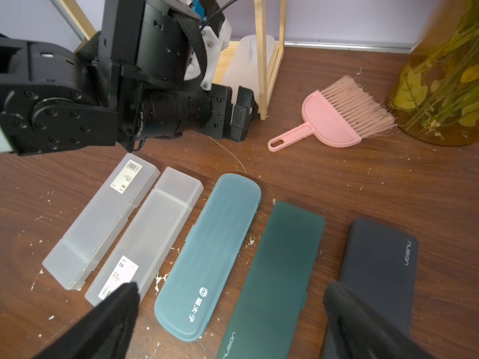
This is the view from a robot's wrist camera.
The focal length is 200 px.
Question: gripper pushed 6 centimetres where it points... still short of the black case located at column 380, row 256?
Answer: yes

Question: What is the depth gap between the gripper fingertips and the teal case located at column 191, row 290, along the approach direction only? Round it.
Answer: 12 centimetres along the approach axis.

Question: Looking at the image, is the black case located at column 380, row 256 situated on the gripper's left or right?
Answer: I'd say right.

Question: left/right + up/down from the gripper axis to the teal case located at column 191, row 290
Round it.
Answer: The in-plane displacement from the gripper axis to the teal case located at column 191, row 290 amounts to 4 centimetres to the left and 16 centimetres down.

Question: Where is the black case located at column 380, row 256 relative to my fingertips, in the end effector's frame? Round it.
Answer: Using the gripper's own axes, the move from the fingertips to the black case located at column 380, row 256 is 19 centimetres to the right, 10 centimetres down and 12 centimetres forward.

